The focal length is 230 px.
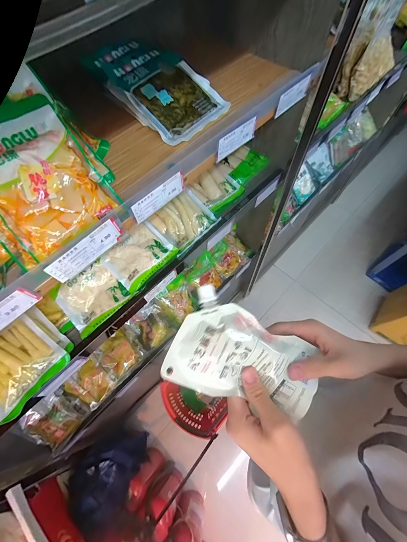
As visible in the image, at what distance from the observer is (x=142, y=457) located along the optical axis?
0.97 meters

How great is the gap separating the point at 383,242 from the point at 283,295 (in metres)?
0.83

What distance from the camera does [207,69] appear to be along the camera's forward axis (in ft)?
2.07

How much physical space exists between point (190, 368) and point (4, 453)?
0.82 m

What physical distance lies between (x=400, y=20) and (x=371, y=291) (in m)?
1.44

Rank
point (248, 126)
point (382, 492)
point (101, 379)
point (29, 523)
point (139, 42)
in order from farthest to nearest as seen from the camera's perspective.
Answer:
point (101, 379), point (29, 523), point (139, 42), point (248, 126), point (382, 492)

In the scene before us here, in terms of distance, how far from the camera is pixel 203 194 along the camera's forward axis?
615 mm

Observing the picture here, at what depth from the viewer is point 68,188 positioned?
29.9 cm

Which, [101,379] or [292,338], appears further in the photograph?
[101,379]

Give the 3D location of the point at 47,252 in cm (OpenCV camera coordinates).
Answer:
(-19.6, -2.4, 29.1)

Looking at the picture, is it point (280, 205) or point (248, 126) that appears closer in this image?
point (248, 126)

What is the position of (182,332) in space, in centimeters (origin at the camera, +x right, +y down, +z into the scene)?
(-2.4, 6.8, 25.6)

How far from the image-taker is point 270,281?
5.658 ft

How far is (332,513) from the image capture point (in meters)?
0.28

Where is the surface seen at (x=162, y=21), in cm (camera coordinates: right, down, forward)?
(-9.9, -60.8, 56.4)

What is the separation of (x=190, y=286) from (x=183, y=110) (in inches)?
25.60

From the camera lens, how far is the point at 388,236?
1729 millimetres

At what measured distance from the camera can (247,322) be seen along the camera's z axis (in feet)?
0.88

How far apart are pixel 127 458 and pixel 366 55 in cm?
160.4

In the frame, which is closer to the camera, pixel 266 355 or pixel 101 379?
pixel 266 355

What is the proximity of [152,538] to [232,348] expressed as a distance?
3.862ft

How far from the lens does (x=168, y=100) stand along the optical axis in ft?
1.32

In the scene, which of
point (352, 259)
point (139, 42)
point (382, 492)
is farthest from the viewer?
point (352, 259)
